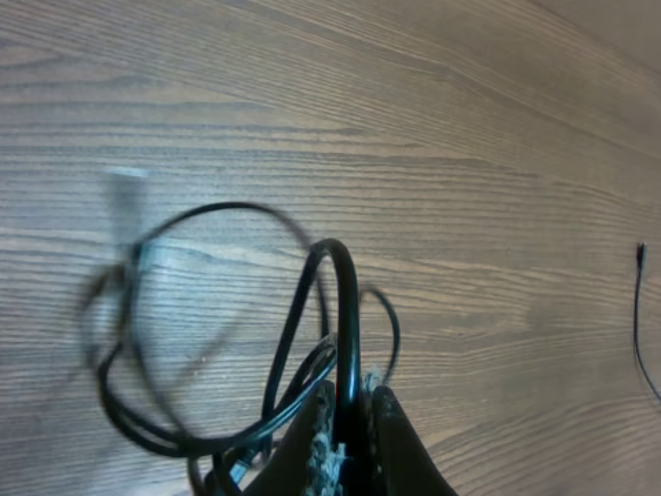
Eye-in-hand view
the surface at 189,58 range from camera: 14 in
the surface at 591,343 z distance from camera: 22 in
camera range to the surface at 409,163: 18 in
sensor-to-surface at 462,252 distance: 18 in
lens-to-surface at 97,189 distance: 12 in
